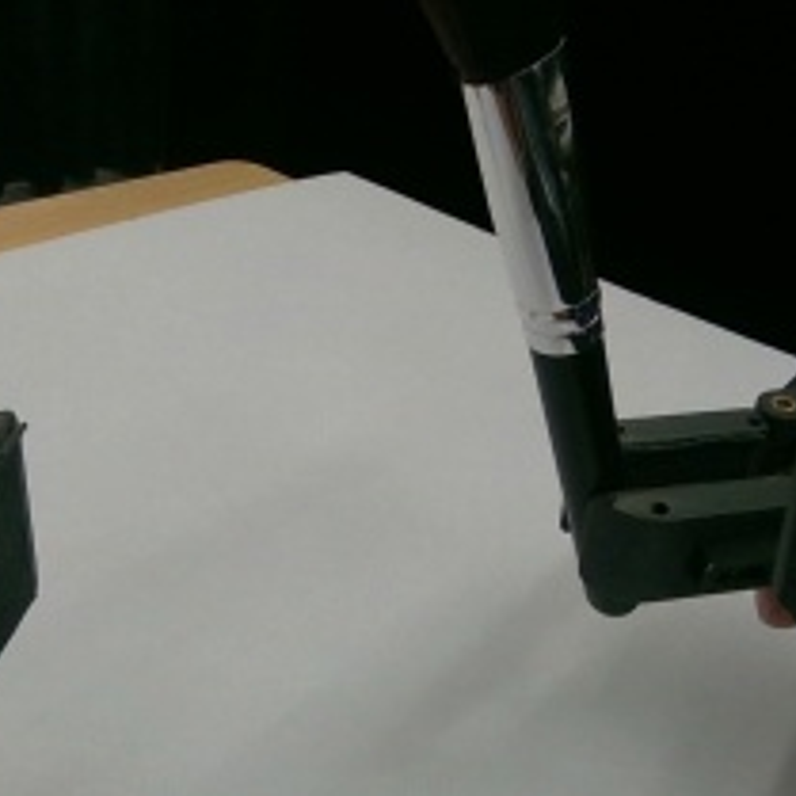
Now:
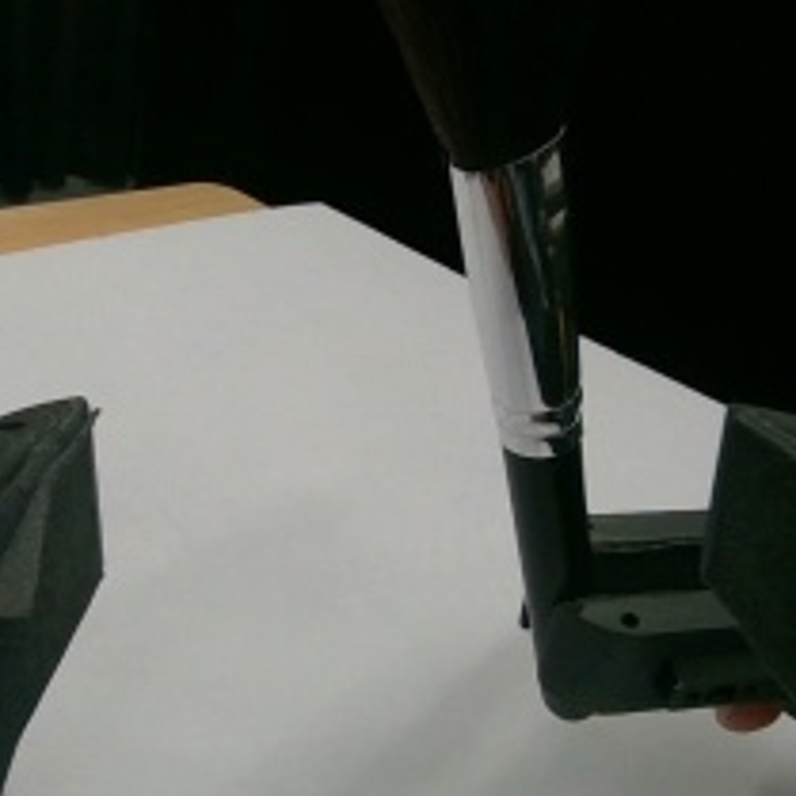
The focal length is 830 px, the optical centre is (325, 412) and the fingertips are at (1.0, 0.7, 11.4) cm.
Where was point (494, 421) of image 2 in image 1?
[520, 326]
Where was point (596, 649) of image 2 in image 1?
[629, 537]
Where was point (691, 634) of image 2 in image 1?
[720, 518]
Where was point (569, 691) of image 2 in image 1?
[606, 578]
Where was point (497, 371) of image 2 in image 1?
[518, 276]
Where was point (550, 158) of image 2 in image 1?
[554, 74]
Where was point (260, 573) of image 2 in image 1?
[297, 527]
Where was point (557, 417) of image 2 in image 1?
[577, 314]
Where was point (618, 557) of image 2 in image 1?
[649, 455]
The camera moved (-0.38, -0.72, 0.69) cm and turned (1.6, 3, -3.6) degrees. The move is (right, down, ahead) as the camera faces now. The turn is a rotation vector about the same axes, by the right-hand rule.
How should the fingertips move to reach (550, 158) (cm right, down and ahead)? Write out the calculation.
Same point in image 1: (554, 74)
Lens distortion: small
Without the rotation = (554, 74) rotated by (-1.6, -3, 3.6) degrees = (525, 118)
Shift in y = 118 - 158 = -40 px
Pixels from centre = 118 - 412 = -294 px
Depth = (focal length · move down - pixels from centre · move ahead) / shift = (830 · (-0.72) - (-294) · 0.69) / (-40) = (-597.6 - (-202.86)) / (-40) = -394.74 / (-40) = 9.9 cm
Right of the camera = (x - centre x) · depth / focal length = (550 - 325) · 9.9 / 830 = 2.7 cm
Down from the camera = (y - centre y) · depth / focal length = (158 - 412) · 9.9 / 830 = -3.0 cm
From the fingertips = (right, down, depth) - fingertips = (2.7, -3.0, 9.9) - (1.0, 0.7, 11.4) = (1.7, -3.7, -1.5) cm
Is that point where the fingertips would close? no
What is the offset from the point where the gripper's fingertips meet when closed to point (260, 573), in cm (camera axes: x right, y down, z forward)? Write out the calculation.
Same point in image 1: (297, 527)
Lens distortion: small
Without the rotation = (297, 527) rotated by (-1.6, -3, 3.6) degrees = (245, 548)
Shift in y = 548 - 573 = -25 px
Pixels from centre = 548 - 412 = 136 px
Depth = (focal length · move down - pixels from centre · move ahead) / shift = (830 · (-0.72) - 136 · 0.69) / (-25) = (-597.6 - 93.84) / (-25) = -691.44 / (-25) = 27.7 cm
Right of the camera = (x - centre x) · depth / focal length = (260 - 325) · 27.7 / 830 = -2.2 cm
Down from the camera = (y - centre y) · depth / focal length = (573 - 412) · 27.7 / 830 = 5.4 cm
From the fingertips = (right, down, depth) - fingertips = (-2.2, 5.4, 27.7) - (1.0, 0.7, 11.4) = (-3.2, 4.7, 16.3) cm
Is that point where the fingertips would close? no
